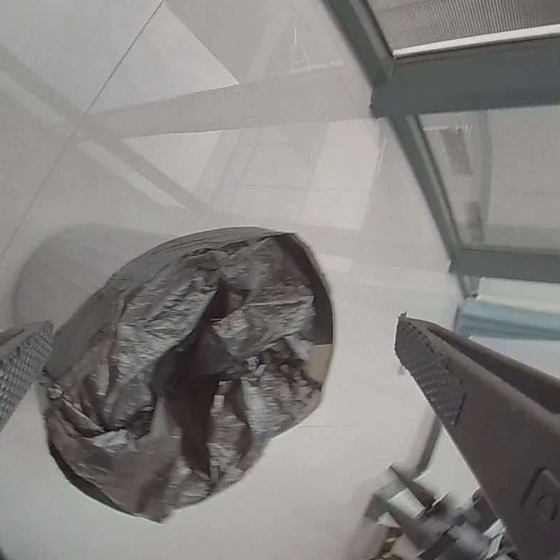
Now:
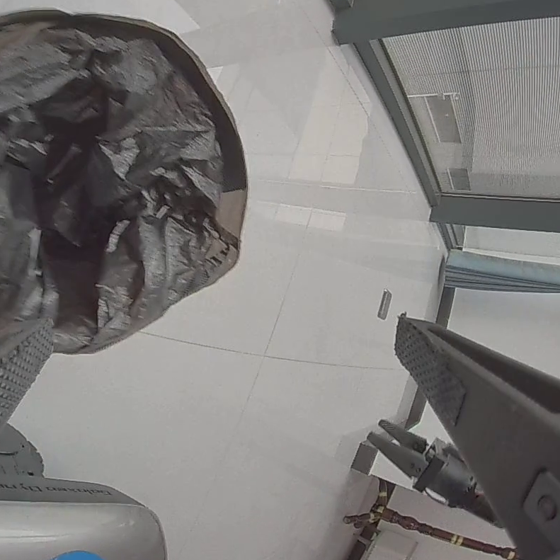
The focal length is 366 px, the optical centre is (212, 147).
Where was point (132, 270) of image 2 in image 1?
[238, 428]
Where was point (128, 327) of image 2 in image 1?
[239, 477]
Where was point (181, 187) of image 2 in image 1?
[281, 351]
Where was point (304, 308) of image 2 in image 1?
hidden
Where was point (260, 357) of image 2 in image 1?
hidden
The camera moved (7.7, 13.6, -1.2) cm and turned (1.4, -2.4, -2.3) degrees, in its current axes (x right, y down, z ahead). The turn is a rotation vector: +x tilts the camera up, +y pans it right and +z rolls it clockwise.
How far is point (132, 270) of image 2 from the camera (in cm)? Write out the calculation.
Same point in image 1: (238, 428)
Lens distortion: too large to triangulate
Depth ≈ 24.3 cm
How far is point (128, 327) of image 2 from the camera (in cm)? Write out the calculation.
Same point in image 1: (239, 477)
Lens distortion: too large to triangulate
Depth ≈ 22.7 cm
